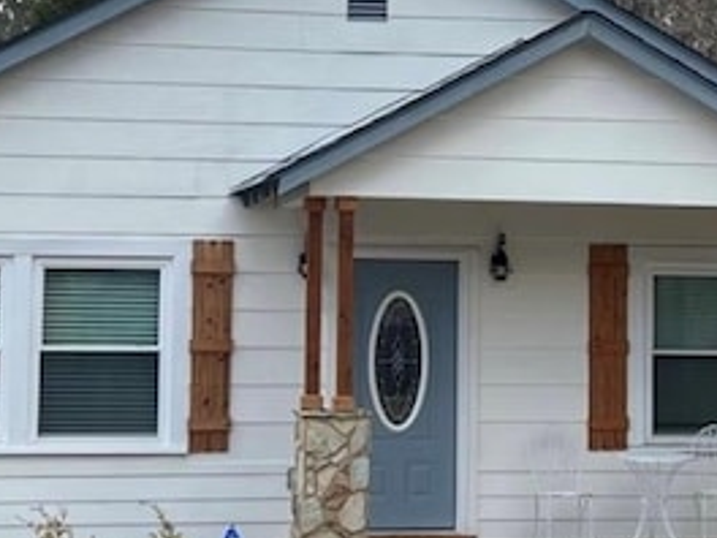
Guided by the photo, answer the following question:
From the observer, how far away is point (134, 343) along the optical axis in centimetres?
1128

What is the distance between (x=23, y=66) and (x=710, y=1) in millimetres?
13441

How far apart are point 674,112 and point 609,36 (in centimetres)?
64

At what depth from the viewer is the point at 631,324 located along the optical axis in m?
11.8

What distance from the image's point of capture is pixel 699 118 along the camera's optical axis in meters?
10.4

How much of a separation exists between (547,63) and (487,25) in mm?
1775

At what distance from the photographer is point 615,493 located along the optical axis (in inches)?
463

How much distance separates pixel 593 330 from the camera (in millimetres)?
11743

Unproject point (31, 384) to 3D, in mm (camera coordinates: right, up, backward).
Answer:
(-2118, -741, -11099)

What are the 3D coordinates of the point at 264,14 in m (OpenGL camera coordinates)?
(-0.65, 1.75, -11.61)

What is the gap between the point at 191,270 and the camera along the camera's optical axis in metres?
11.3

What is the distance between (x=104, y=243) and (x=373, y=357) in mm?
1995

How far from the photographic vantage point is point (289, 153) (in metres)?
11.5

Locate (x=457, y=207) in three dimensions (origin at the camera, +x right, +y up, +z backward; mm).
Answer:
(679, 419, -11575)

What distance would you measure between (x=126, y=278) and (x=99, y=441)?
1.07 meters

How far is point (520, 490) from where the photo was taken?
11695mm

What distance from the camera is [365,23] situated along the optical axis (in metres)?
11.8

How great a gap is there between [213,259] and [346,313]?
151cm
